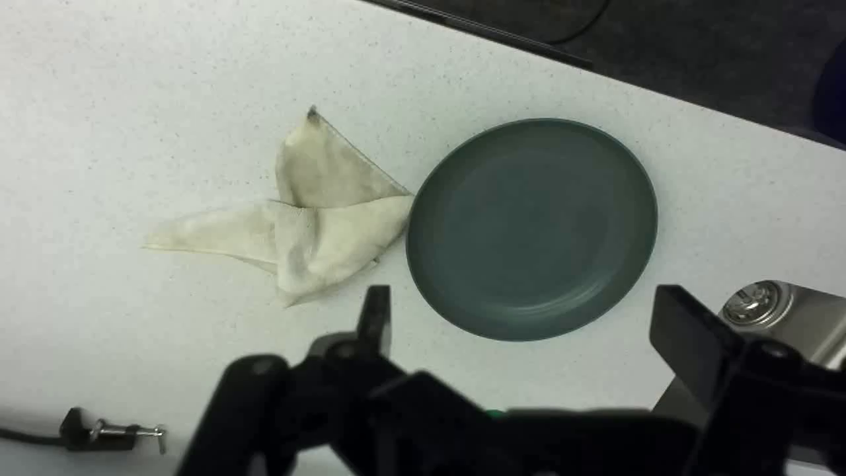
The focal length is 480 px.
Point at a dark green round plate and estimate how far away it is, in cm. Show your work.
Pixel: (533, 222)
Edge pixels: (408, 229), (656, 229)
Span in the image = 656 - 408 = 248 px
Real span ≈ 25.6 cm
Distance = focal length * real span / span in the image = 480 * 25.6 / 248 = 49.5 cm
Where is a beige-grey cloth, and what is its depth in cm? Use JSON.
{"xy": [312, 237], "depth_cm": 48.5}
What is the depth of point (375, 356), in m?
0.114
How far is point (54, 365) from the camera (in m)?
0.591
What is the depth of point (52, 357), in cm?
58.5
